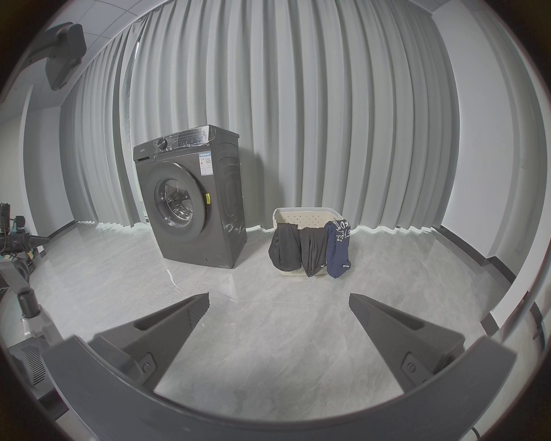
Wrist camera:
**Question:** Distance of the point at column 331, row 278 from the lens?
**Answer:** Roughly 84 cm.

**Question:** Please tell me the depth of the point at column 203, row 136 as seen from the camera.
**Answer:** Roughly 59 cm.

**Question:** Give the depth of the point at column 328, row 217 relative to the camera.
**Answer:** Roughly 94 cm.

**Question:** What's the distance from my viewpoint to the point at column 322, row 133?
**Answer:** Roughly 104 cm.

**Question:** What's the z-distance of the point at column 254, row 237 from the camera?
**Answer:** Roughly 132 cm.

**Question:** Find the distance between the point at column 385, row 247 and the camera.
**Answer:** Roughly 108 cm.

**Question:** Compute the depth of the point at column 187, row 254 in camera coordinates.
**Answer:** Roughly 91 cm.

